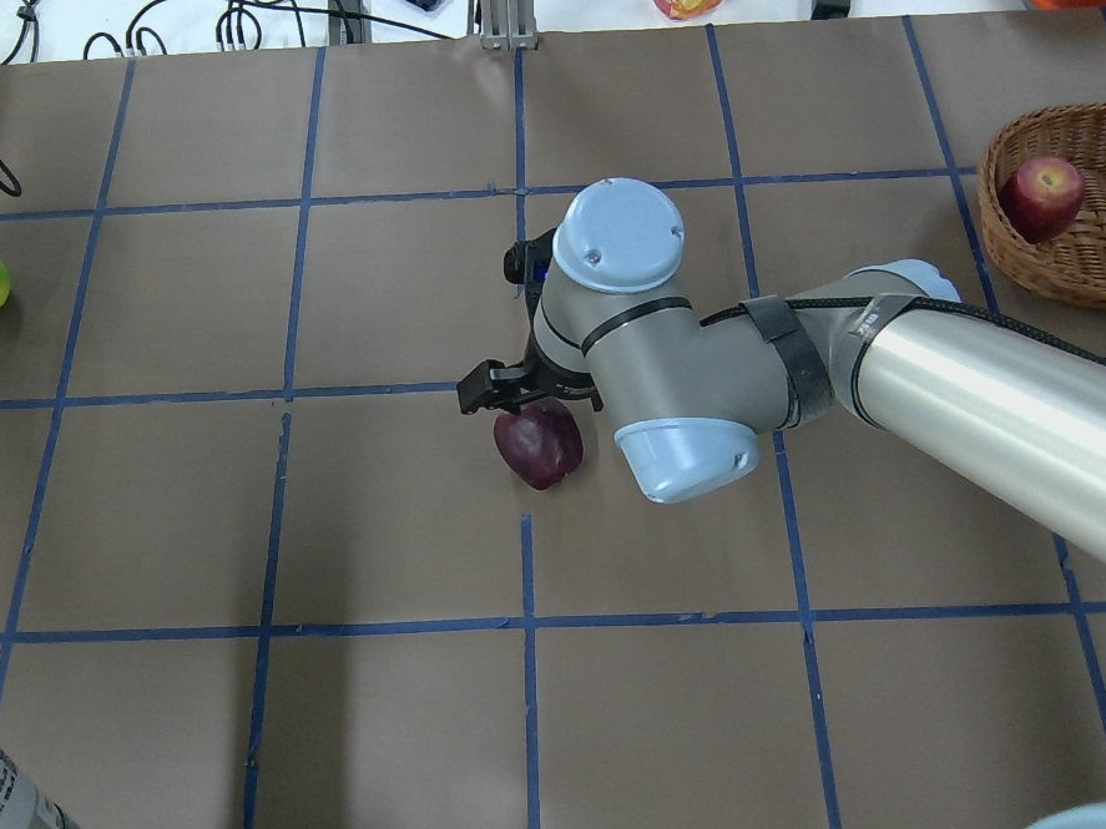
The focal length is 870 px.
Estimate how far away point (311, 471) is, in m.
0.861
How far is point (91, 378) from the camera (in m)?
0.911
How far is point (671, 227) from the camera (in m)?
0.523
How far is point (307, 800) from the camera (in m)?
0.739
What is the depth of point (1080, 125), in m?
0.910
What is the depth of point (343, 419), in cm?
87.8
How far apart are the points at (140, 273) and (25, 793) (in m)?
0.637
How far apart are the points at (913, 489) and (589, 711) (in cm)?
36.7
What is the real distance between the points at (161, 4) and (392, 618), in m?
0.955
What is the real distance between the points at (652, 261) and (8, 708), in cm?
69.3
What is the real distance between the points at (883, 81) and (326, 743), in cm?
93.5
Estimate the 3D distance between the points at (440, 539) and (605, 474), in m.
0.169
